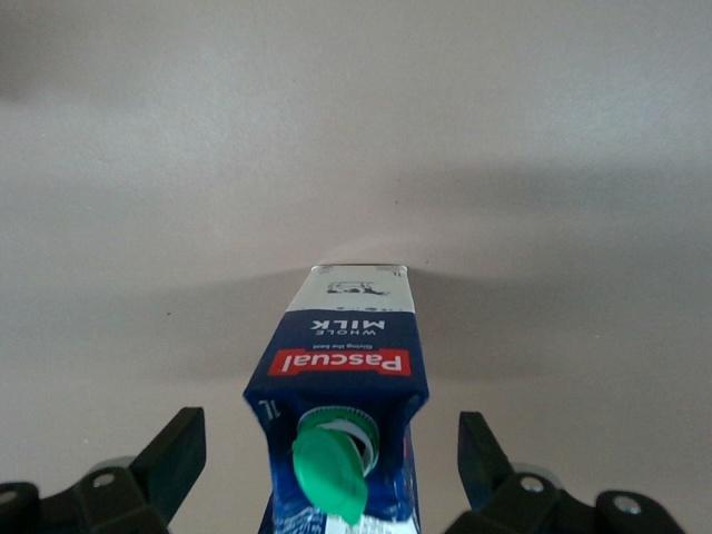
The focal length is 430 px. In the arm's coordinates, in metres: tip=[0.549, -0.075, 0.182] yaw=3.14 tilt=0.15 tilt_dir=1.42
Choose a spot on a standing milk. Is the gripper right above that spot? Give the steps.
Standing milk: at (339, 427)
Spot straight below the gripper: (332, 434)
Offset right in the image ≈ 0.004 m
Offset up in the image ≈ 0.009 m
Image right, in the arm's axes = (cos(yaw), sin(yaw)) = (cos(3.14), sin(3.14)) = (-1.000, 0.002)
Image up, in the arm's axes = (-sin(yaw), cos(yaw)) = (-0.002, -1.000)
Move = offset right * image right + offset up * image up = 0.004 * (-1.000, 0.002) + 0.009 * (-0.002, -1.000) = (-0.004, -0.009) m
Target = tip + move = (0.549, -0.075) + (-0.004, -0.009) = (0.545, -0.084) m
Distance to move = sqrt((-0.004)^2 + (-0.009)^2) = 0.010 m
Lined up (within 0.02 m)? 0.010 < 0.02, so yes
